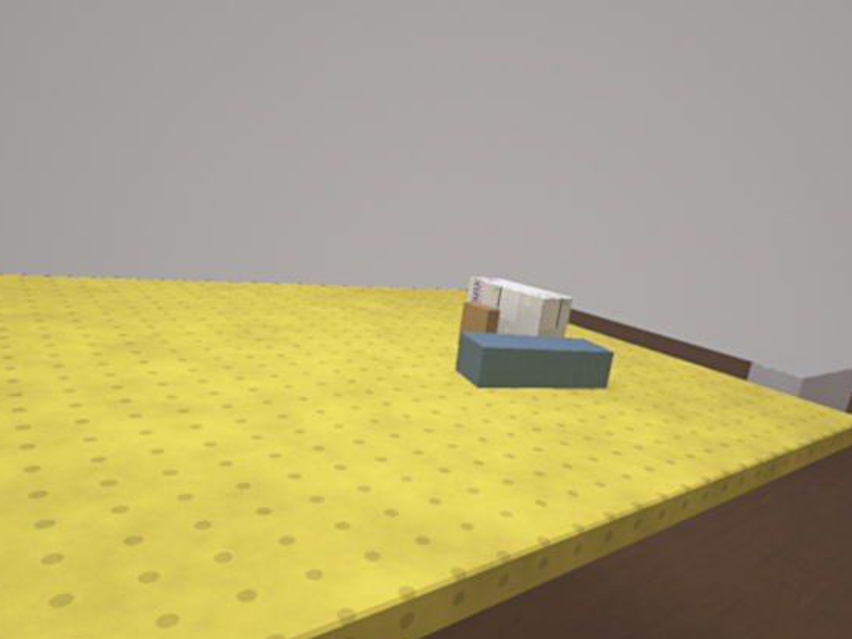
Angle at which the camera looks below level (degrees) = 11
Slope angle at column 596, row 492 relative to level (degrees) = 0
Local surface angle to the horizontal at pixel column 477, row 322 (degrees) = 90
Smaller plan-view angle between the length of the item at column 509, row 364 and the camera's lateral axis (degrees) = 20
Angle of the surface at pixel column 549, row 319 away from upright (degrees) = 0
